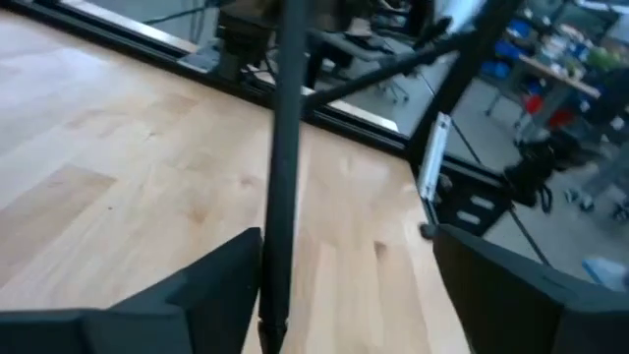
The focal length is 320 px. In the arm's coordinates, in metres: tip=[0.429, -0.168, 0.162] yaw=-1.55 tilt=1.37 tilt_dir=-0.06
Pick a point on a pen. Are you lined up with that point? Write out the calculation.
Pen: pixel (280, 197)
Spot straight below the gripper: below the picture
Error right in the picture ≈ -0.026 m
Error up in the picture ≈ -0.003 m
Picture right, in the arm's axes = (cos(yaw), sin(yaw)) = (cos(-1.55), sin(-1.55)) = (0.021, -1.000)
Picture up, in the arm's axes = (-sin(yaw), cos(yaw)) = (1.000, 0.021)
Move = error right × picture right + error up × picture up = -0.026 × (0.021, -1.000) + (-0.003) × (1.000, 0.021) = (-0.004, 0.026) m
Goal = tip + move = (0.429, -0.168) + (-0.004, 0.026) = (0.425, -0.142) m
Distance to move = √((-0.004)² + 0.026²) = 0.026 m
Lined up (within 0.02 m)? 0.026 ≥ 0.02, so no
